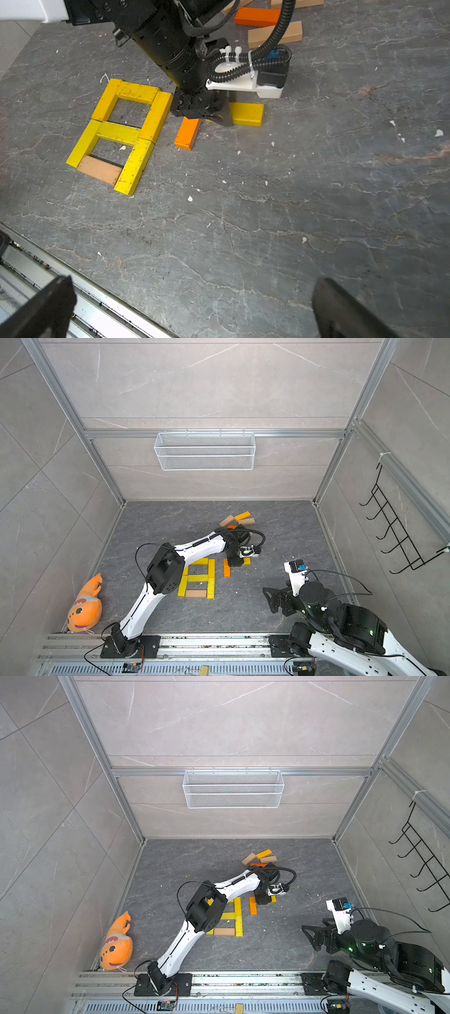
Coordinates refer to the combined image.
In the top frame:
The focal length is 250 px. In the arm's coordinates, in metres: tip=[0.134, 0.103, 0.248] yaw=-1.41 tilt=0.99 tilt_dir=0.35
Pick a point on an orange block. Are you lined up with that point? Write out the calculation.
Orange block: pixel (186, 132)
Spot straight below the gripper: (255, 290)
Gap right in the picture ≈ -0.085 m
Gap up in the picture ≈ 0.207 m
Picture right, in the arm's axes = (cos(yaw), sin(yaw)) = (cos(-1.41), sin(-1.41)) = (0.160, -0.987)
Picture up, in the arm's axes = (-sin(yaw), cos(yaw)) = (0.987, 0.160)
Move = gap right × picture right + gap up × picture up = -0.085 × (0.160, -0.987) + 0.207 × (0.987, 0.160) = (0.191, 0.117) m
New position = tip + move = (0.134, 0.103) + (0.191, 0.117) = (0.325, 0.220) m
Length of the move = √(0.191² + 0.117²) = 0.224 m
Lined up (within 0.02 m)? 0.224 ≥ 0.02, so no
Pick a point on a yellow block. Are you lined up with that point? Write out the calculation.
Yellow block: pixel (247, 114)
Spot straight below the gripper: (255, 290)
Gap right in the picture ≈ 0.012 m, after correcting for the viewing angle (in raw pixels, the point is left of the landing spot)
Gap up in the picture ≈ 0.220 m
Picture right, in the arm's axes = (cos(yaw), sin(yaw)) = (cos(-1.41), sin(-1.41)) = (0.160, -0.987)
Picture up, in the arm's axes = (-sin(yaw), cos(yaw)) = (0.987, 0.160)
Move = gap right × picture right + gap up × picture up = 0.012 × (0.160, -0.987) + 0.220 × (0.987, 0.160) = (0.219, 0.023) m
New position = tip + move = (0.134, 0.103) + (0.219, 0.023) = (0.353, 0.126) m
Length of the move = √(0.219² + 0.023²) = 0.220 m
Lined up (within 0.02 m)? 0.220 ≥ 0.02, so no
